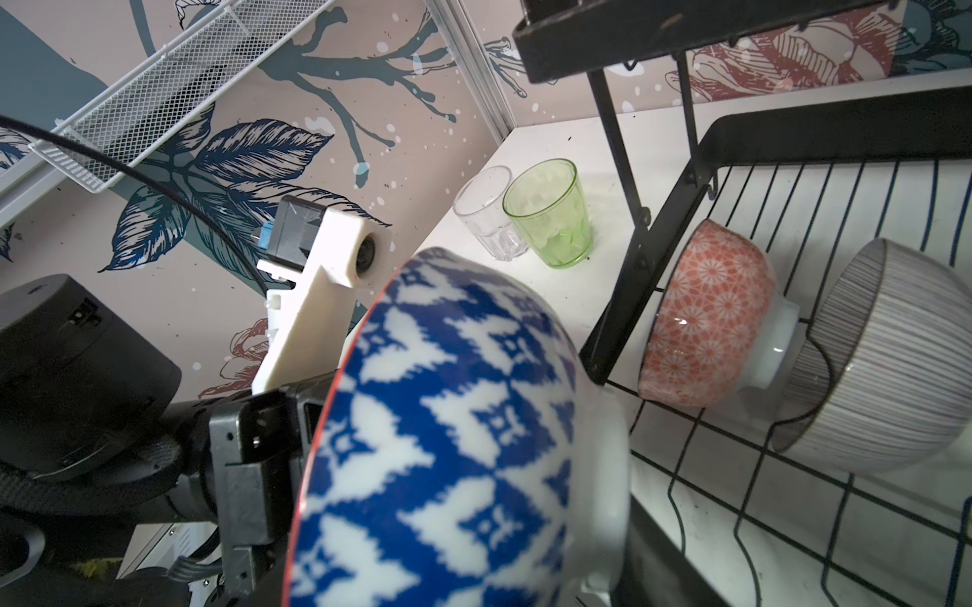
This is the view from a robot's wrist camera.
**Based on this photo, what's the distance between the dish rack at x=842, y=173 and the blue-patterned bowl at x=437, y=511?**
about 15.4 in

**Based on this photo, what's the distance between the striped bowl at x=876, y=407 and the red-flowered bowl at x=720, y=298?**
about 2.6 in

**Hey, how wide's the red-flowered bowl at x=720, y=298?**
about 2.7 in

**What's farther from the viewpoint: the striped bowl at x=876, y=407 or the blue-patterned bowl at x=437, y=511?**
the striped bowl

